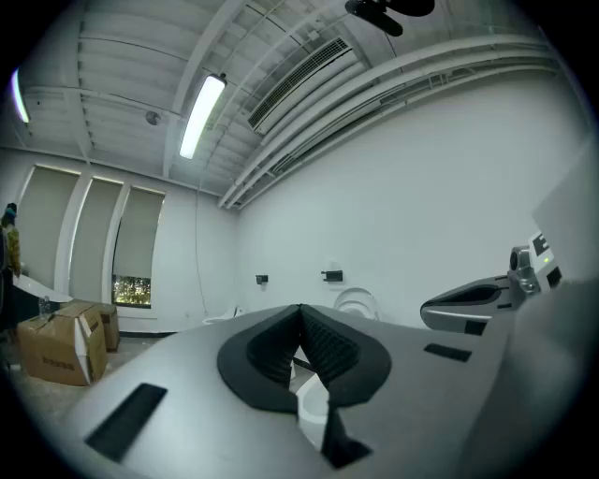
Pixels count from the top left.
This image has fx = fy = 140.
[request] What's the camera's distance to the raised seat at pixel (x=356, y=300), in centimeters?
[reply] Around 90.5 centimeters.
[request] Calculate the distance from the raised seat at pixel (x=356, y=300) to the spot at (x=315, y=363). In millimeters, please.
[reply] Looks like 979 millimeters.
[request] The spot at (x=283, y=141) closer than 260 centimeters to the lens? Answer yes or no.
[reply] yes
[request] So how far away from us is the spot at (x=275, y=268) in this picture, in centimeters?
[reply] About 184.6 centimeters from the camera.
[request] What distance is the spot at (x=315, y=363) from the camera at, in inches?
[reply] Approximately 3.1 inches.
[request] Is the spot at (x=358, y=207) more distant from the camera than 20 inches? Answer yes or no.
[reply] yes
